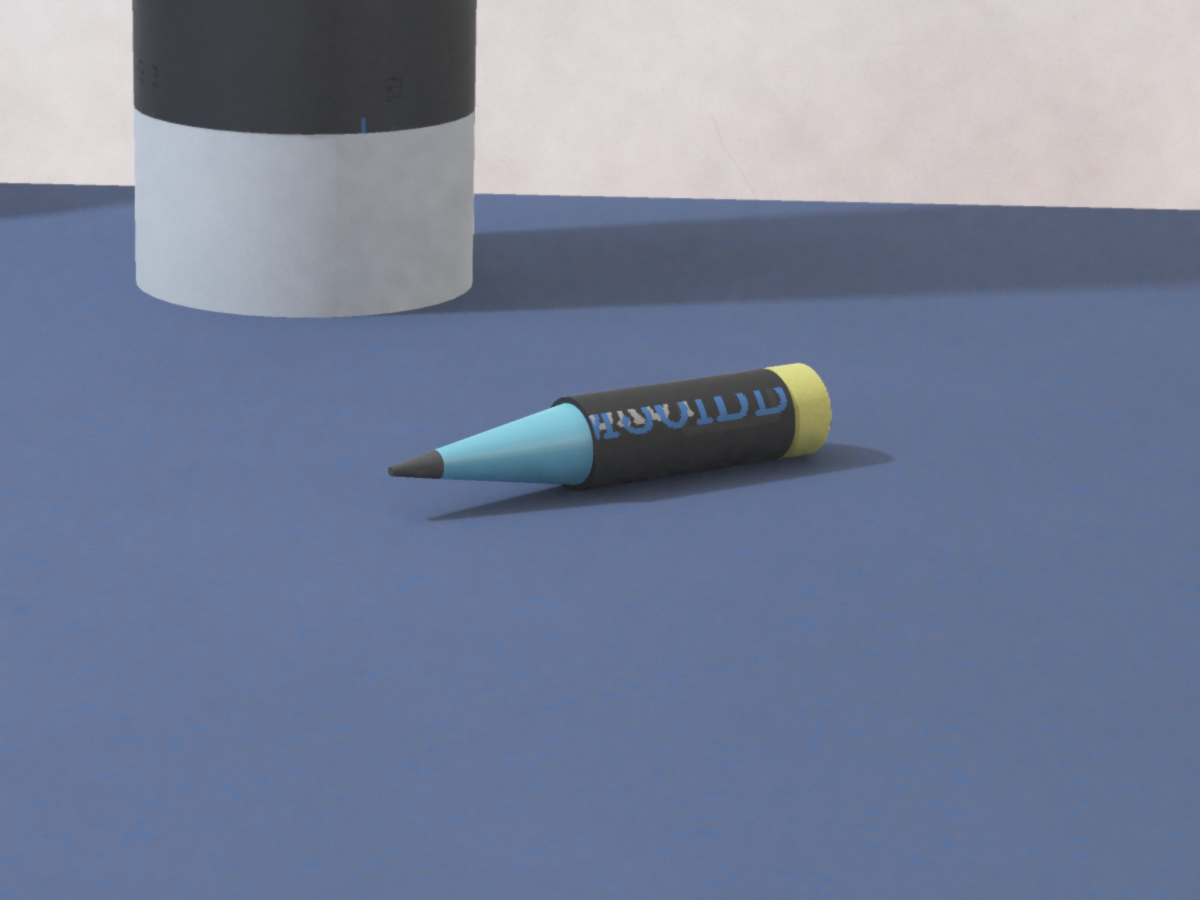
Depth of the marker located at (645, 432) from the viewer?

63 centimeters.

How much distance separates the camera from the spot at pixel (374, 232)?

76 centimeters.

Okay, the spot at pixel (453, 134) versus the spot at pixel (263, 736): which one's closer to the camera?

The spot at pixel (263, 736).

